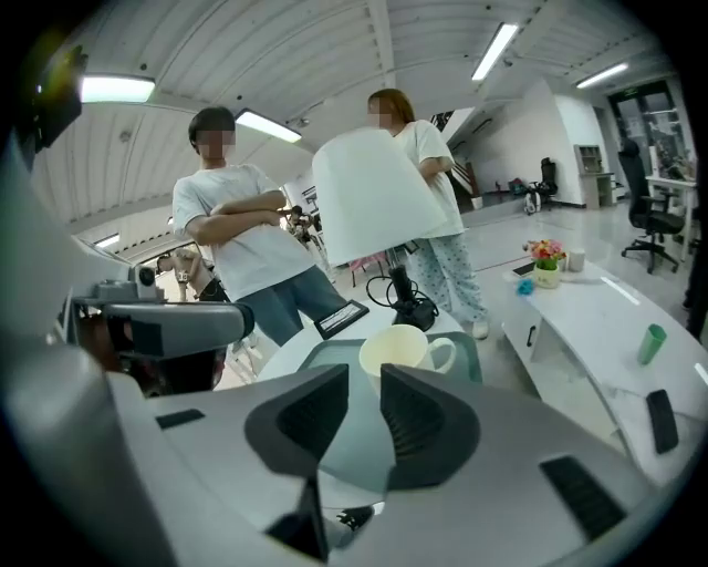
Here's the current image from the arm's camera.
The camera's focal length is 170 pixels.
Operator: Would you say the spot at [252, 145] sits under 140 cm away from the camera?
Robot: No.
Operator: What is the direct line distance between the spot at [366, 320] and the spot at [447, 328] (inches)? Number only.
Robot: 8.1
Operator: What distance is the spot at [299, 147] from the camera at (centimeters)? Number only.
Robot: 254.0
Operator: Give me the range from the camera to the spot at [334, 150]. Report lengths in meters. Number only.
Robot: 0.187
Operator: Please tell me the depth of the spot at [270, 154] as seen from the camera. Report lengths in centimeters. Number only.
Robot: 239.3
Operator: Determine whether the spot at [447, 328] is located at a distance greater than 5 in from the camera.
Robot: Yes.
